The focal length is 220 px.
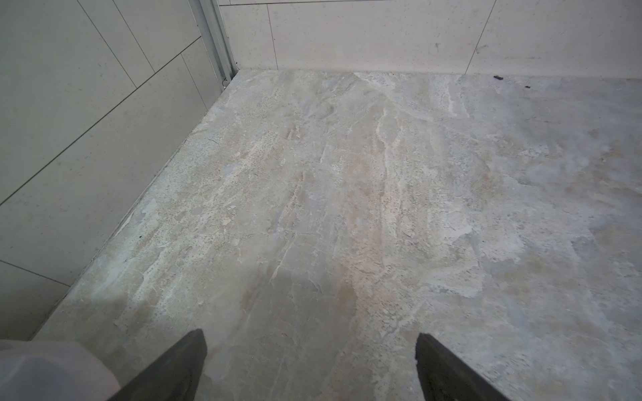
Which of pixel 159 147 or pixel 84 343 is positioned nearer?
pixel 84 343

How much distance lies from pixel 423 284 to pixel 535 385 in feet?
0.238

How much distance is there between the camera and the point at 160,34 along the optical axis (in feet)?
0.904

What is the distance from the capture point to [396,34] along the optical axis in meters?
0.343

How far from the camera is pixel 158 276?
0.186m

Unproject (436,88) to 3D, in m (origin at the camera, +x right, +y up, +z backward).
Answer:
(0.168, 0.156, -0.303)

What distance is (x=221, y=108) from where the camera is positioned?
0.328 meters

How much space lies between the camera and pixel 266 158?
253 mm

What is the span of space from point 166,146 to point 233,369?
0.875 ft

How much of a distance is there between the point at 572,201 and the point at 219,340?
0.300m

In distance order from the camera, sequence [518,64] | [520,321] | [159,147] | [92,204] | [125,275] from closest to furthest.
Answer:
[520,321]
[125,275]
[92,204]
[159,147]
[518,64]

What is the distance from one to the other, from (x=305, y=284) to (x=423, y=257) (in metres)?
0.093

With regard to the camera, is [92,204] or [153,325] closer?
[153,325]

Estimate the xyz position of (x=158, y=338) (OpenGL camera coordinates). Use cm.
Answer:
(-10.8, -8.4, -15.9)

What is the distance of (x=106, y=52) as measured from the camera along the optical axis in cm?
22.6

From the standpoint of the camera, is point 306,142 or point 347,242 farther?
point 306,142

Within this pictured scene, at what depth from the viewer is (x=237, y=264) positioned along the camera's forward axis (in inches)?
7.30

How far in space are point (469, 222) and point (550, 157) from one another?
0.119m

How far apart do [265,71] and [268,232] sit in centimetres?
30.4

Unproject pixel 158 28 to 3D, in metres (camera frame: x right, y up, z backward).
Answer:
(-0.185, 0.208, -0.273)

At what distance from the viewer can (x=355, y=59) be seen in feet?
1.210

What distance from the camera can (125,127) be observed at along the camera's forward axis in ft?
0.817

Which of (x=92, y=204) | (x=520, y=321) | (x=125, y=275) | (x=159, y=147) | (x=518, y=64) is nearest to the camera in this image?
(x=520, y=321)
